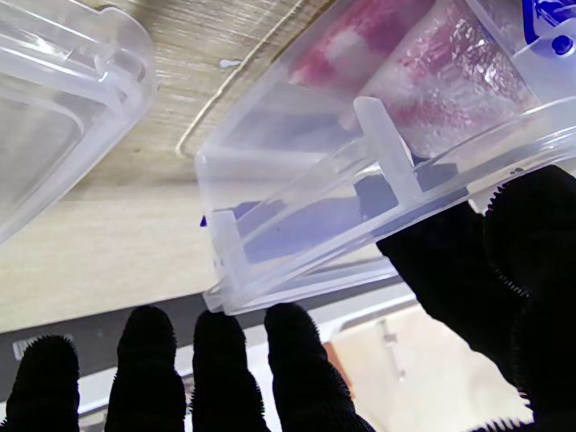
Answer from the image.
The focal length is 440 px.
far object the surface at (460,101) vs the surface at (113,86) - the surface at (113,86)
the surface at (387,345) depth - 0.740 m
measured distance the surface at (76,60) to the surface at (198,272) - 0.316 m
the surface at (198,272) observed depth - 0.414 m
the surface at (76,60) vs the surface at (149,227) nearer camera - the surface at (76,60)
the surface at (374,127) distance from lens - 0.110 m
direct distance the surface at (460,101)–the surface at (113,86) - 0.097 m
